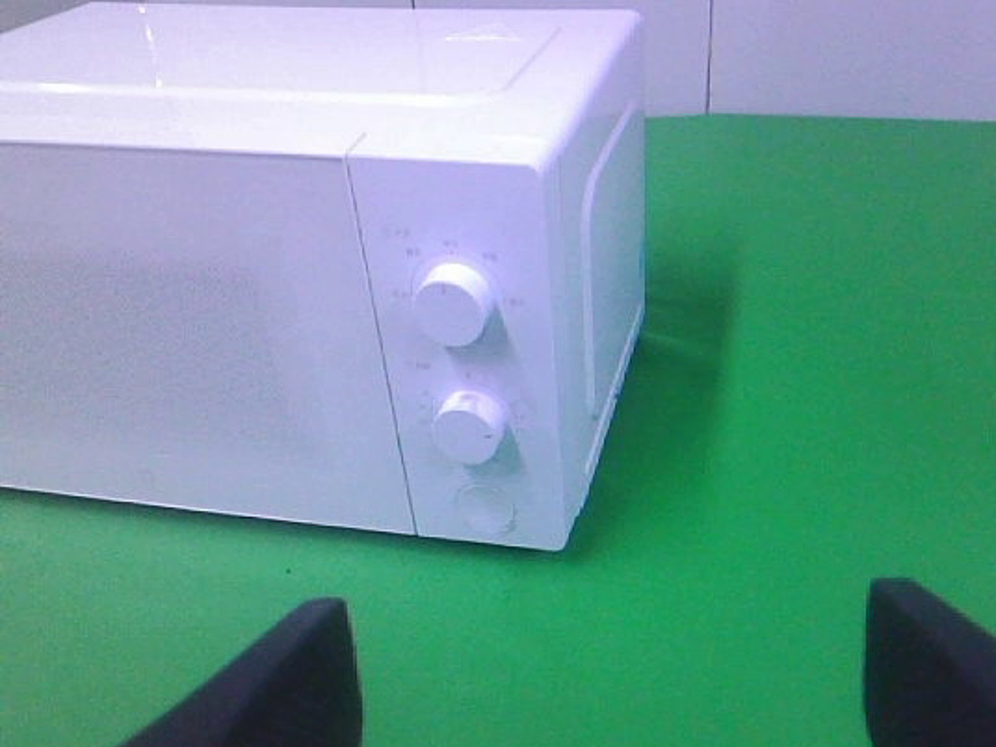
(1) Operator question: is the round button at <452, 300> to the gripper's left in this view? (yes/no)
Solution: Yes
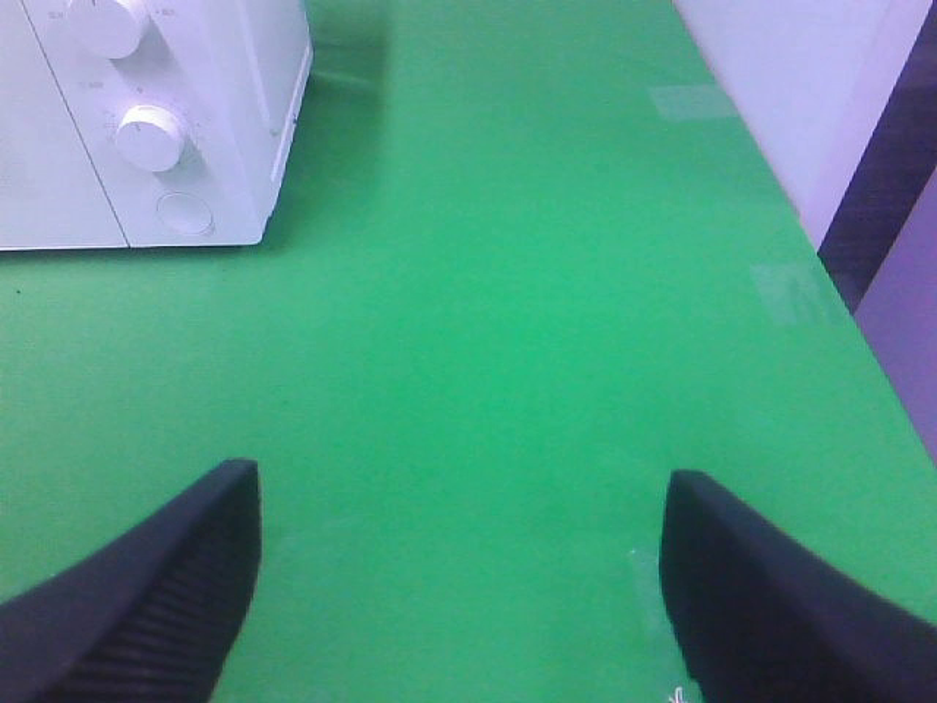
(2) Operator question: is the round button at <109, 28> to the gripper's left in this view? (yes/no)
Solution: Yes
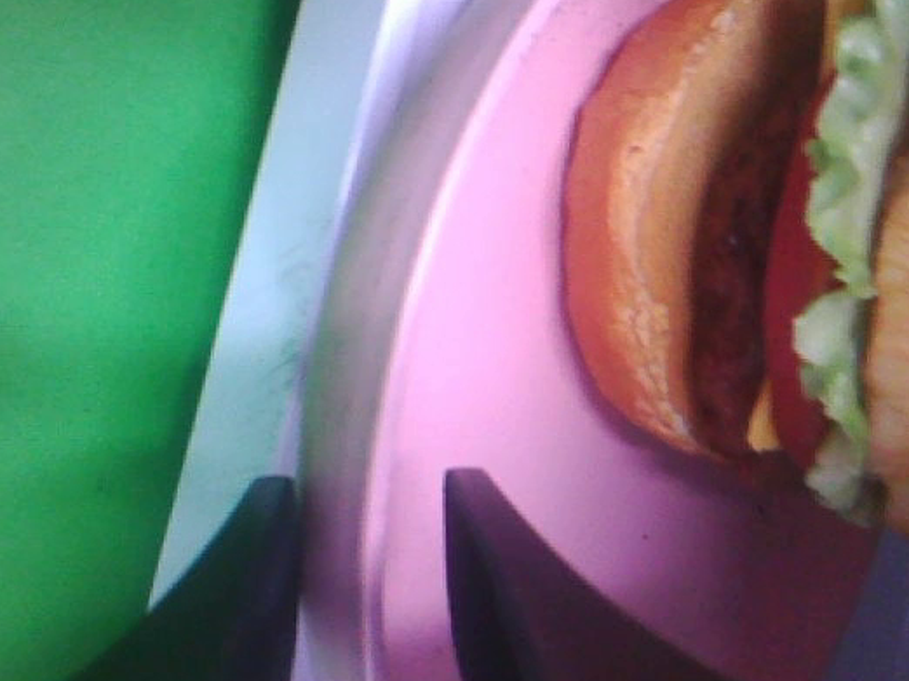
(3) Operator question: is the burger to the gripper's left in this view? (yes/no)
Solution: No
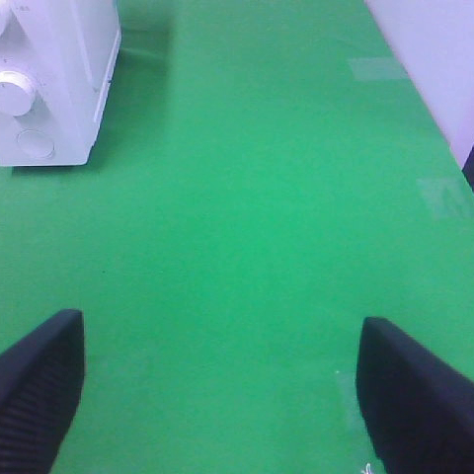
(4) Operator question: is the round button at <12, 91> to the gripper's left in this view? (yes/no)
Solution: Yes
